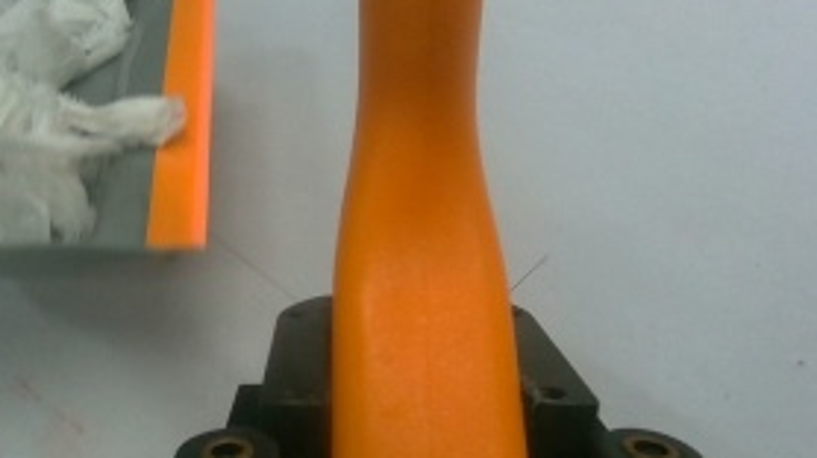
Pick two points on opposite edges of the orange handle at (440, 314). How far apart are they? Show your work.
Real span ≈ 2.3 cm
Opposite edges: (336, 314), (509, 314)
Apparent span = 509 − 336 = 173 px
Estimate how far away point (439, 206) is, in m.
0.09
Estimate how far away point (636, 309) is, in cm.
21.1
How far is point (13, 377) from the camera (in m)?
0.24
